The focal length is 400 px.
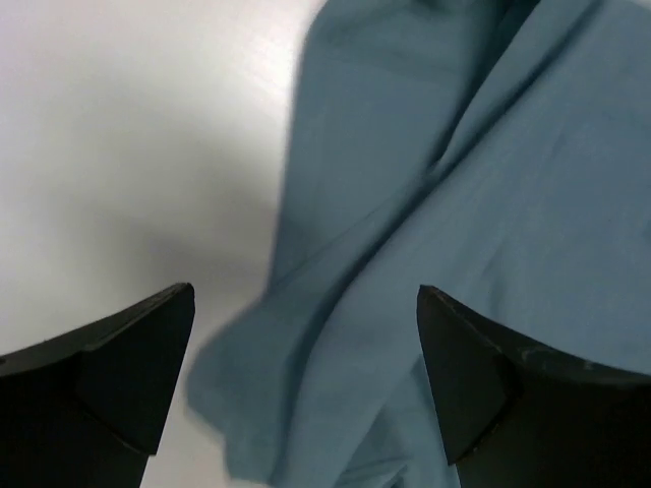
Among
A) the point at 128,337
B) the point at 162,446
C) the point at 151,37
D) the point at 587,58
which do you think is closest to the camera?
the point at 128,337

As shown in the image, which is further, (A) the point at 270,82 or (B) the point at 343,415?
(B) the point at 343,415

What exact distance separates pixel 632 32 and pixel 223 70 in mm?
245

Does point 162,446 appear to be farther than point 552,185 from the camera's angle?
Yes

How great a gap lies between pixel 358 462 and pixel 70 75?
1.017ft

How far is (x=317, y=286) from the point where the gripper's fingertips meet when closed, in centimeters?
11.8

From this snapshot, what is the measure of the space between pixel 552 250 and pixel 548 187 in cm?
4.6

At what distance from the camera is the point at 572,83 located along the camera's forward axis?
0.244 m

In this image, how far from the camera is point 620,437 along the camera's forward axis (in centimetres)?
5.2

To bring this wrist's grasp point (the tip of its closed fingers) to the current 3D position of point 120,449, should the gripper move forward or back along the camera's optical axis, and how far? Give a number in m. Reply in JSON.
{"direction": "back", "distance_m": 0.053}

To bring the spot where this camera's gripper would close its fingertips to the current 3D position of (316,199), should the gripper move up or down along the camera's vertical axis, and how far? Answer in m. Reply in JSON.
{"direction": "up", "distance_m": 0.047}

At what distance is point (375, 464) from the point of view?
299mm

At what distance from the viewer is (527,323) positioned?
29.4 cm

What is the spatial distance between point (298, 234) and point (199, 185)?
0.220ft

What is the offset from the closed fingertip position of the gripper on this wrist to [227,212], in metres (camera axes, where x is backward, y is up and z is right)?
(-0.097, 0.038, -0.050)

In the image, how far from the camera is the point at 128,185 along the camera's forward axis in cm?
23.5

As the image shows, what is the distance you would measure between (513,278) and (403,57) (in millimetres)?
167

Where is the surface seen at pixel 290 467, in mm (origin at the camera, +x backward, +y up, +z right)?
(-254, -140, -17)

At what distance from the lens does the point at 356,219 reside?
0.256 meters

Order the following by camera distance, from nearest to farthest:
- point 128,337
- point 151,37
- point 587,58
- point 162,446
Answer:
1. point 128,337
2. point 151,37
3. point 587,58
4. point 162,446

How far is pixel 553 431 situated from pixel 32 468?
89 mm

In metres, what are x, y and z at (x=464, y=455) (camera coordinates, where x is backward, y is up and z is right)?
(-0.099, -0.052, 0.037)

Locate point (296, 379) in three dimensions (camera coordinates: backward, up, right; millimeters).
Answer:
(-281, -93, -15)

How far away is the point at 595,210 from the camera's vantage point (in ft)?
0.894

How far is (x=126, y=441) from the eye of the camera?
99 mm

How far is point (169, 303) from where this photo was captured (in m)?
0.126
